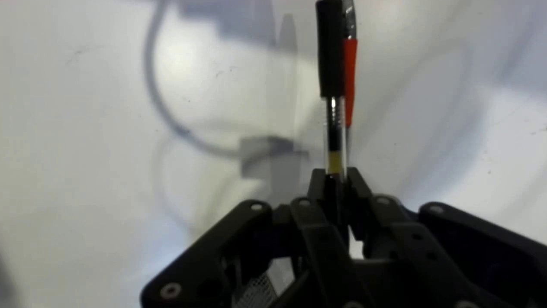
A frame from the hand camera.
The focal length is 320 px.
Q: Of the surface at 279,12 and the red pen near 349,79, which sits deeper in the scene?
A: The surface at 279,12
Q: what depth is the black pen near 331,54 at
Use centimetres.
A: 13.8 centimetres
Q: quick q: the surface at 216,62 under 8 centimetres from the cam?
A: No
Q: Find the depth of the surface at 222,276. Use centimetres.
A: 8.9 centimetres
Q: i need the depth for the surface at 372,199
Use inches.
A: 5.1 inches
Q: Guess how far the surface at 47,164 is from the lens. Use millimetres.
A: 197 millimetres
